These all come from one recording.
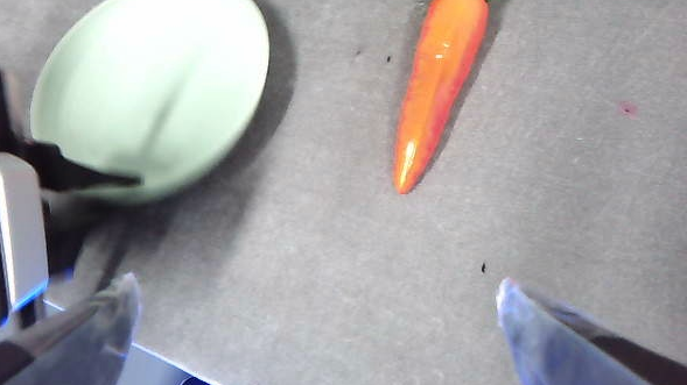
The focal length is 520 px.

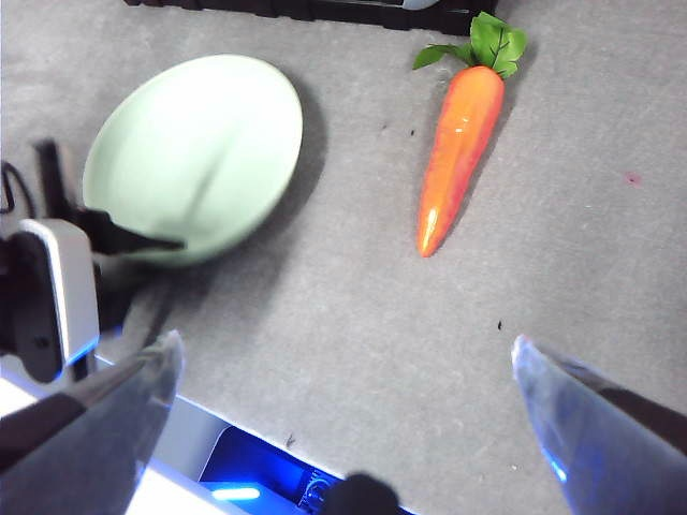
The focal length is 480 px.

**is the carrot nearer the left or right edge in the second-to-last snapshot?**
right

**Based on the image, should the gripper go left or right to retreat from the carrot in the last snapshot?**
left

